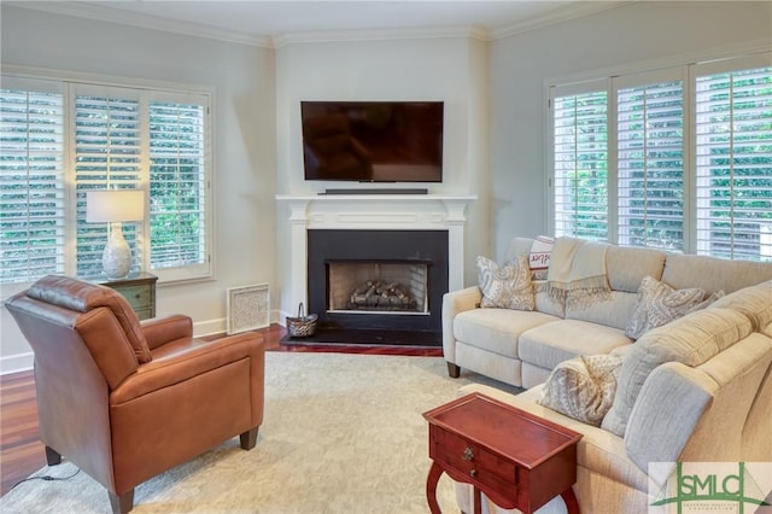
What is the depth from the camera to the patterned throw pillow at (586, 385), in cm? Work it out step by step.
Edges: (610, 353), (591, 425)
Real size parallel to the image plane ≈ 27.0 cm
Size in pixels = sqrt((610 - 591)^2 + (425 - 353)^2) = 74 px
Focal length ≈ 530 px
Distance = focal length * real size / size in pixels = 530 * 27.0 / 74 = 193.4 cm
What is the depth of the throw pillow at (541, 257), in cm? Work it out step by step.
Edges: (545, 235), (535, 279)
Real size parallel to the image plane ≈ 34.2 cm
Size in pixels = sqrt((545 - 535)^2 + (279 - 235)^2) = 45 px
Distance = focal length * real size / size in pixels = 530 * 34.2 / 45 = 402.8 cm
